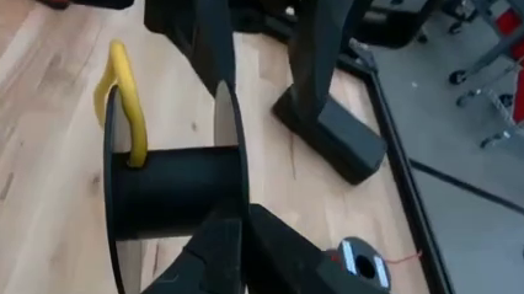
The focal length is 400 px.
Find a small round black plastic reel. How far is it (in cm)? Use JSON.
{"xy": [363, 262], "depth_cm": 40.9}
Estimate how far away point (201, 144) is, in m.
0.455
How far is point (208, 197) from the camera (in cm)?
11.9
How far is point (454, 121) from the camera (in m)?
2.723
